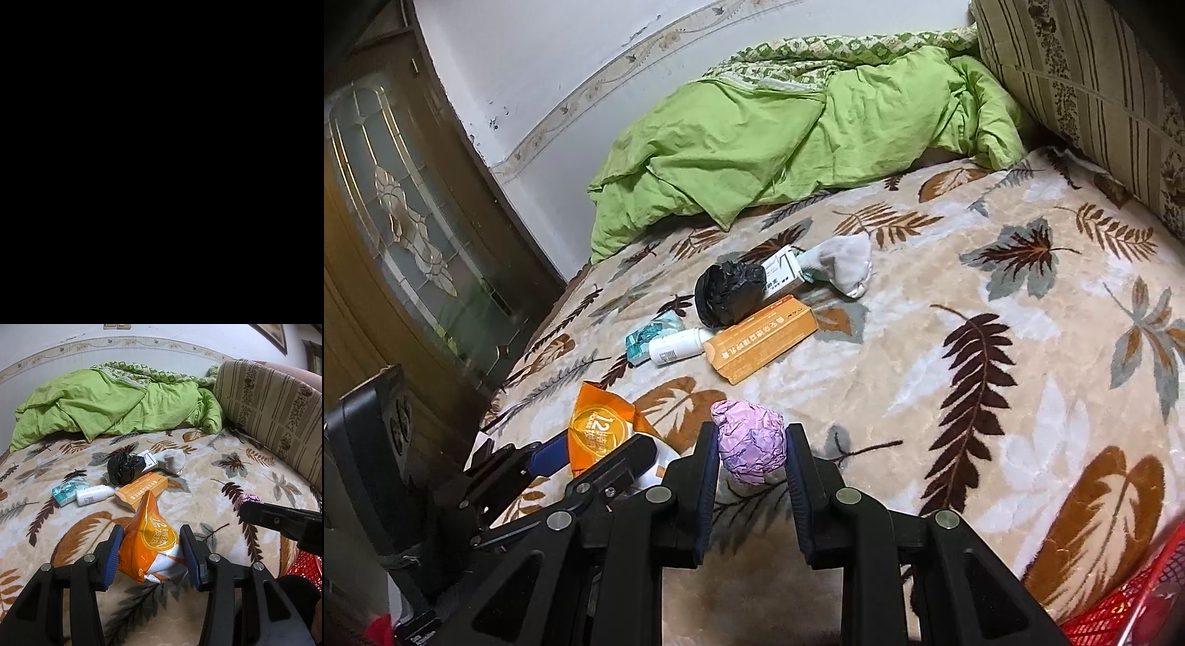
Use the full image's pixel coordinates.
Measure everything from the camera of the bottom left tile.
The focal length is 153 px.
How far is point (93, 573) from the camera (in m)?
0.066
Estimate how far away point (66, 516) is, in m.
0.244
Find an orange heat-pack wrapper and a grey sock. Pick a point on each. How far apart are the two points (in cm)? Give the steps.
Orange heat-pack wrapper: pixel (150, 542), depth: about 9.3 cm
Grey sock: pixel (172, 461), depth: about 34.1 cm
Difference in the image plane: about 10.7 cm
Depth difference = 34.1 - 9.3 = 24.8 cm
Total distance = sqrt(difference in the image plane^2 + depth difference^2) = sqrt(10.7^2 + 24.8^2) = 27.0 cm
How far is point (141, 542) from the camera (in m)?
0.092
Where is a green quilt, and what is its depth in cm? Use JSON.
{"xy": [113, 408], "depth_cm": 52.7}
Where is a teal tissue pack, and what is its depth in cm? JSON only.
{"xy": [67, 492], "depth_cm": 27.0}
